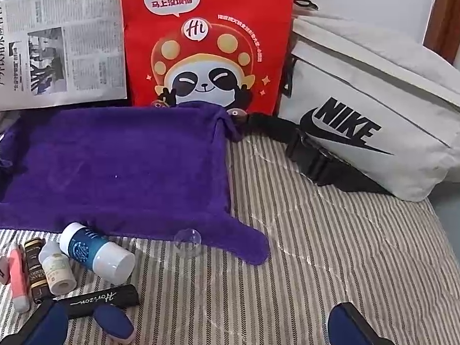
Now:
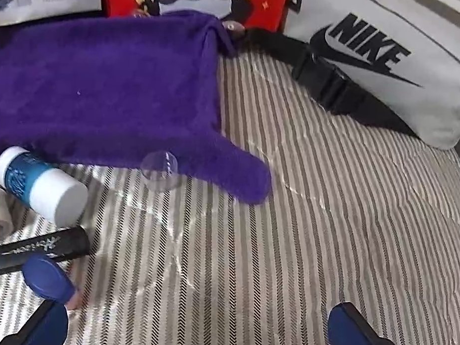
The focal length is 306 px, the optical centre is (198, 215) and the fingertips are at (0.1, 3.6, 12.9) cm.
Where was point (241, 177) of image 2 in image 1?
[248, 246]
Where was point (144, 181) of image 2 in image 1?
[176, 250]
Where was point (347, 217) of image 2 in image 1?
[328, 268]
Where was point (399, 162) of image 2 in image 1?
[374, 219]
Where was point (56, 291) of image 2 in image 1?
[121, 332]
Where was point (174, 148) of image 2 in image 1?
[198, 226]
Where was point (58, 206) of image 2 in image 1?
[117, 270]
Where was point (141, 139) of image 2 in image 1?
[172, 219]
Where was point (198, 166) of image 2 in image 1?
[216, 239]
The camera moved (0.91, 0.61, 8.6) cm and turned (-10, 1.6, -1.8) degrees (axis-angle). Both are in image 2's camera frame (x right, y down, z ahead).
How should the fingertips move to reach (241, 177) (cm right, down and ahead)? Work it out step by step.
Match in image 1: (248, 246)
Lens distortion: small
With the camera's turn undone = (248, 246) rotated by (10, -1.6, 1.8) degrees = (239, 194)
Parallax in y = 194 - 177 = 17 px
Pixels from centre = 194 - 215 = -21 px
Depth = (focal length * move down - pixels from centre * move ahead) / parallax = (306 * 0.61 - (-21) * 8.6) / 17 = (186.66 - (-180.6)) / 17 = 367.26 / 17 = 21.6 cm
Right of the camera = (x - centre x) * depth / focal length = (241 - 198) * 21.6 / 306 = 3.0 cm
Down from the camera = (y - centre y) * depth / focal length = (177 - 215) * 21.6 / 306 = -2.7 cm
Offset = (right, down, depth) - fingertips = (3.0, -2.7, 21.6) - (0.1, 3.6, 12.9) = (2.9, -6.3, 8.7) cm
Would the fingertips close on that exact spot? no
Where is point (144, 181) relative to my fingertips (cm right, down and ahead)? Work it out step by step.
Match in image 1: (176, 250)
Lens distortion: small
With the camera's turn undone = (176, 250) rotated by (10, -1.6, 1.8) degrees = (167, 196)
Parallax in x = 167 - 144 = 23 px
Pixels from centre = 167 - 198 = -31 px
Depth = (focal length * move right - pixels from centre * move ahead) / parallax = (306 * 0.91 - (-31) * 8.6) / 23 = (278.46 - (-266.6)) / 23 = 545.06 / 23 = 23.7 cm
Right of the camera = (x - centre x) * depth / focal length = (144 - 198) * 23.7 / 306 = -4.2 cm
Down from the camera = (y - centre y) * depth / focal length = (181 - 215) * 23.7 / 306 = -2.6 cm
Offset = (right, down, depth) - fingertips = (-4.2, -2.6, 23.7) - (0.1, 3.6, 12.9) = (-4.3, -6.2, 10.8) cm
Would the fingertips close on that exact spot? no
